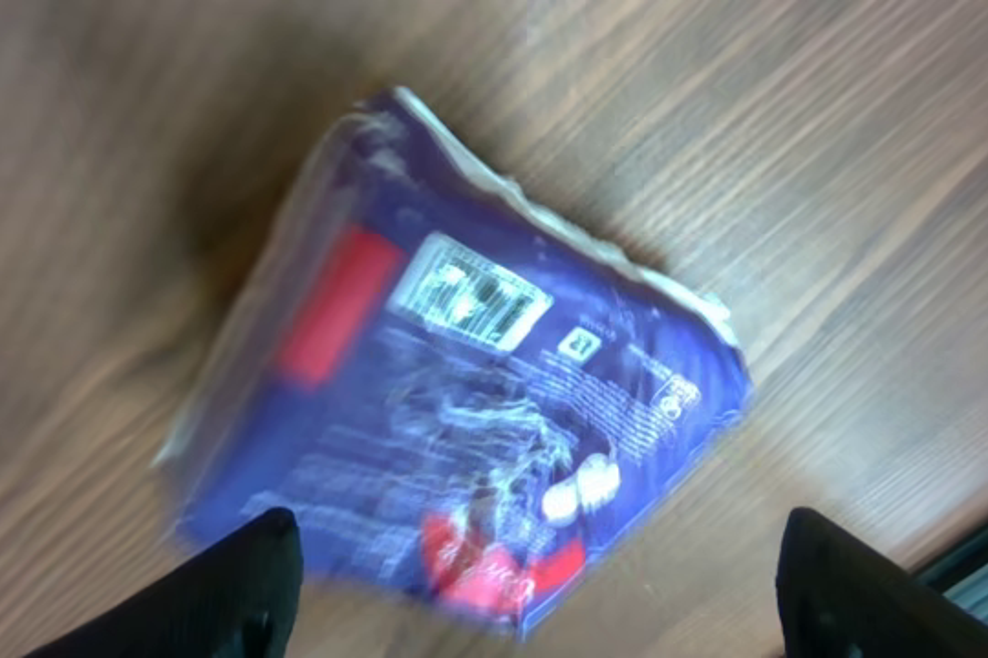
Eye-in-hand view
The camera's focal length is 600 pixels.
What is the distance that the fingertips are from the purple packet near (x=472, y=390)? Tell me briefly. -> Looks like 5.0 cm.
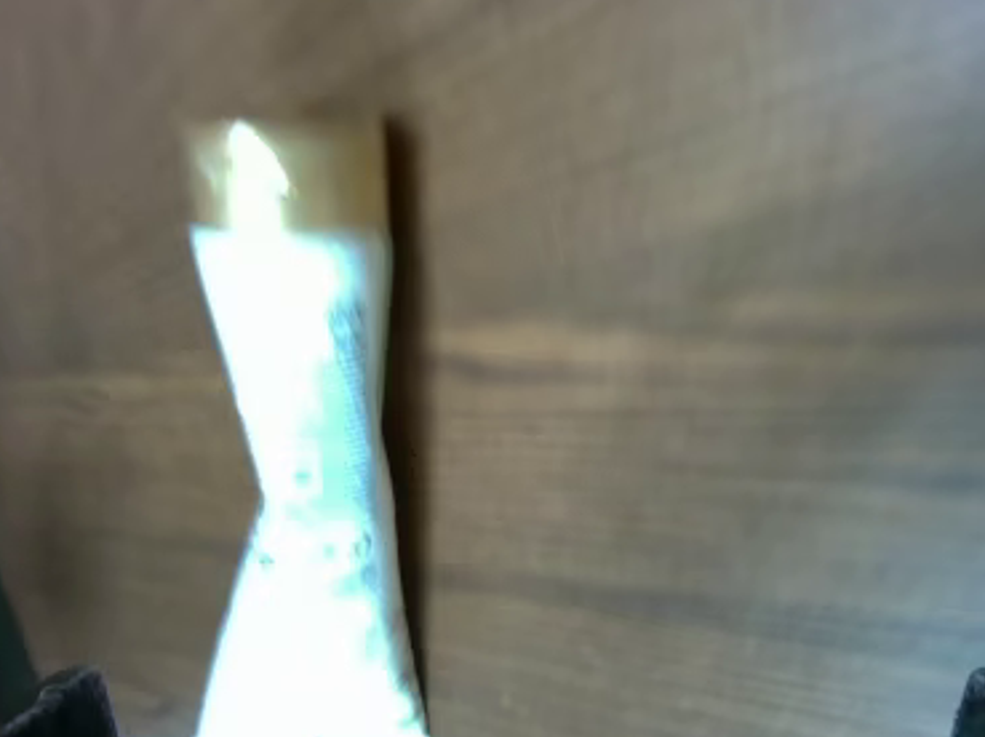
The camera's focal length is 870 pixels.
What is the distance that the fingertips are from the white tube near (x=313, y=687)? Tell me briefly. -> Looks like 18.9 cm.
